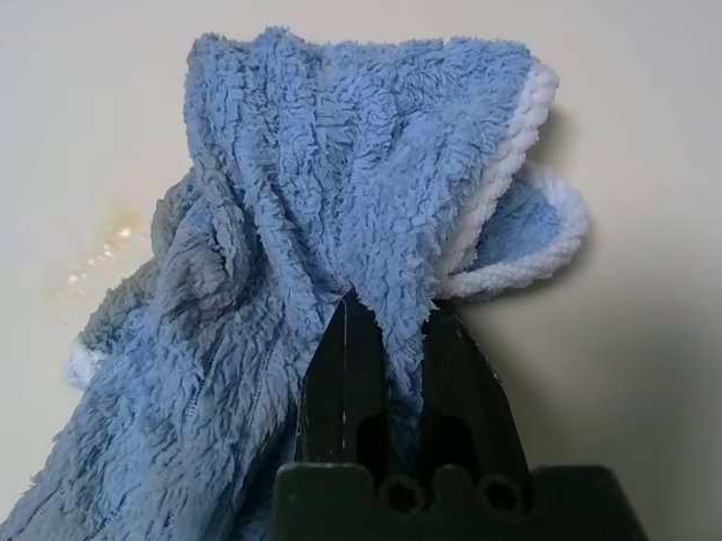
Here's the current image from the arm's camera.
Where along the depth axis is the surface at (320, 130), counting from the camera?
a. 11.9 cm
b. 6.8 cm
a. 11.9 cm
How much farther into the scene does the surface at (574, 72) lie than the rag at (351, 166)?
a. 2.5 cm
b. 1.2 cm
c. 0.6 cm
a. 2.5 cm
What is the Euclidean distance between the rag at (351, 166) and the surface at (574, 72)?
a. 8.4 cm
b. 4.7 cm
a. 8.4 cm
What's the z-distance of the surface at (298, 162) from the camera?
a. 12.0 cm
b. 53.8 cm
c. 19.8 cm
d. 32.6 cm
a. 12.0 cm
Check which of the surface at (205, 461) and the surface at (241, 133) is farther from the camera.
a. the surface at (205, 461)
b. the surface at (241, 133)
b. the surface at (241, 133)
